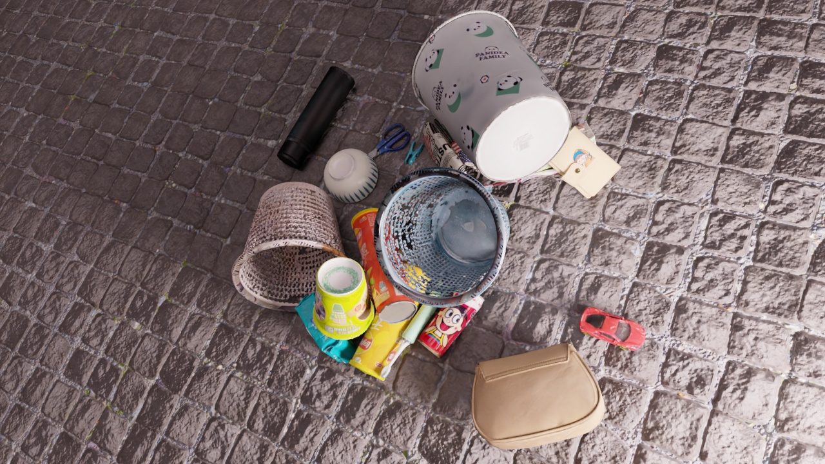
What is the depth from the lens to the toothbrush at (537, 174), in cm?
115.0
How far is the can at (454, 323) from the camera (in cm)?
106.4
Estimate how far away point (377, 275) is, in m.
1.117
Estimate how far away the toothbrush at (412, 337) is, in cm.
106.8
